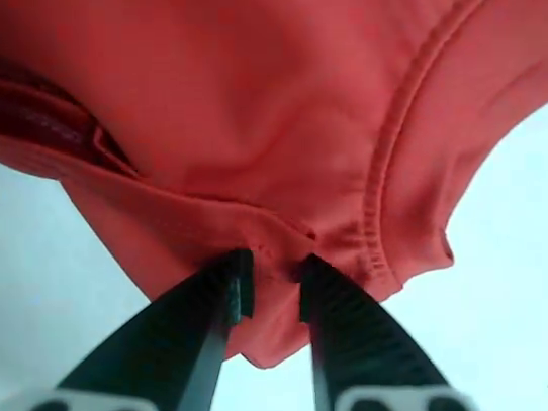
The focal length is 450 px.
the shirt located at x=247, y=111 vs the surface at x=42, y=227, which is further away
surface at x=42, y=227

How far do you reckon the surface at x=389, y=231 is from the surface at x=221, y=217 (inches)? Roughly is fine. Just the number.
2

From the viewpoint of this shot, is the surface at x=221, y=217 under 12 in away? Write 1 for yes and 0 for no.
1

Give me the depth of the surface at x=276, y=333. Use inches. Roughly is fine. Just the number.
6

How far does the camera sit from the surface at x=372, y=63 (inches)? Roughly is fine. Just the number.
4

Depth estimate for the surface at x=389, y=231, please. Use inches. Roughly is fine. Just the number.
5

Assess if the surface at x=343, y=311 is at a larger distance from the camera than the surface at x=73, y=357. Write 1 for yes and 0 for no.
0

